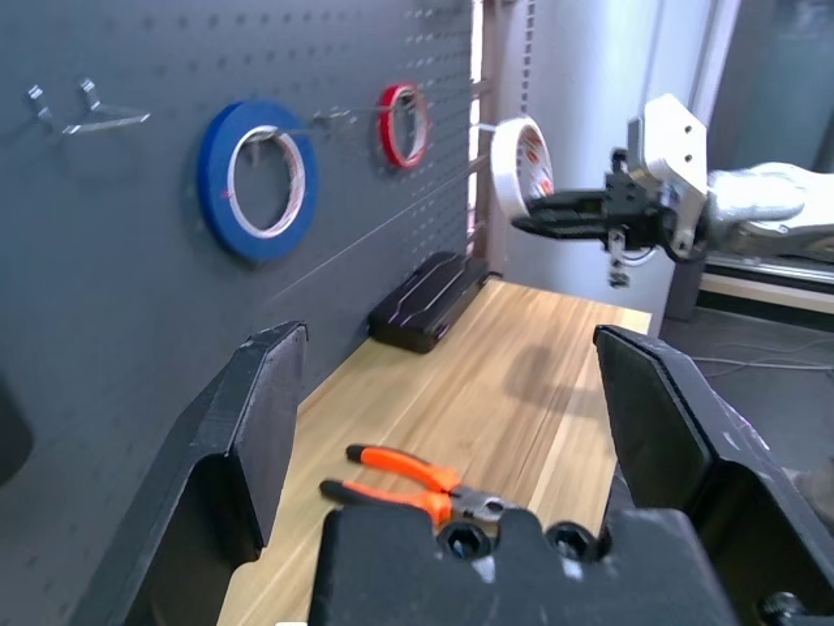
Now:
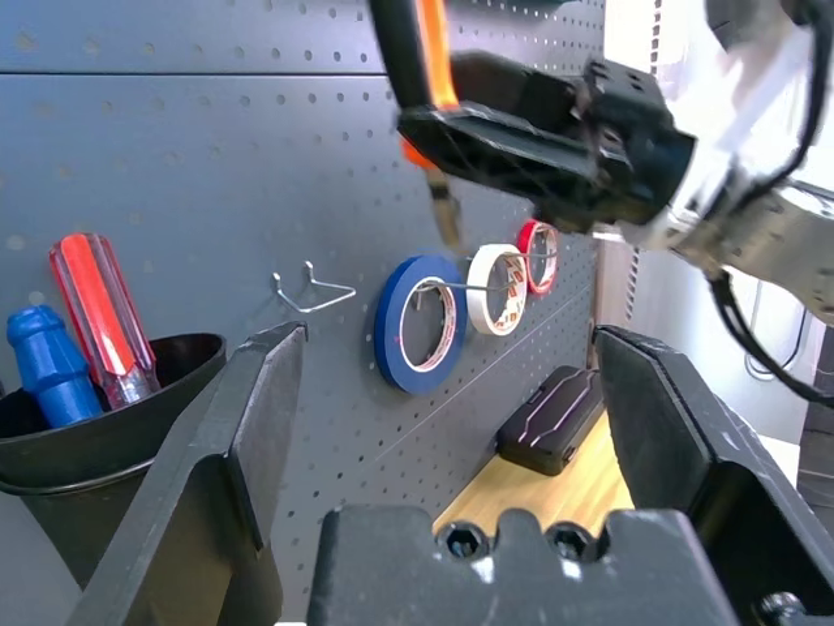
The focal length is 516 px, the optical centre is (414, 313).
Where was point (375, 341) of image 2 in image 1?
[200, 195]
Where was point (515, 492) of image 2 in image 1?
[385, 370]
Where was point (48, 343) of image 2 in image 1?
out of view
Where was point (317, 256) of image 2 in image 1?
[102, 76]
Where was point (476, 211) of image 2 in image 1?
[323, 59]
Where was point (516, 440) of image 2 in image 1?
[387, 321]
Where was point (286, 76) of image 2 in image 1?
out of view
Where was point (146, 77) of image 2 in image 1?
out of view
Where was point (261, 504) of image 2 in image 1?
on the gripper
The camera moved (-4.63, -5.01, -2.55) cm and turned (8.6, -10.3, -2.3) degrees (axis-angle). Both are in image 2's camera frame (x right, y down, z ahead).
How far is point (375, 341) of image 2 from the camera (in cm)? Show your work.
Same point in image 1: (200, 195)
Lens distortion: small
Corrected for the turn = (200, 195) rotated by (-8.6, 10.3, 2.3) degrees = (309, 273)
Parallax in y = 273 - 341 = -68 px
Pixels from centre = 273 - 313 = -40 px
Depth = (focal length * move down - pixels from centre * move ahead) / parallax = (516 * (-5.01) - (-40) * (-2.55)) / (-68) = (-2585.16 - 102) / (-68) = -2687.16 / (-68) = 39.5 cm
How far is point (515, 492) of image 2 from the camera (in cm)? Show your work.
Same point in image 1: (385, 370)
Lens distortion: small
Corrected for the turn = (385, 370) rotated by (-8.6, 10.3, 2.3) degrees = (475, 452)
Parallax in x = 475 - 515 = -40 px
Pixels from centre = 475 - 414 = 61 px
Depth = (focal length * move right - pixels from centre * move ahead) / parallax = (516 * (-4.63) - 61 * (-2.55)) / (-40) = (-2389.08 - (-155.55)) / (-40) = -2233.53 / (-40) = 55.8 cm
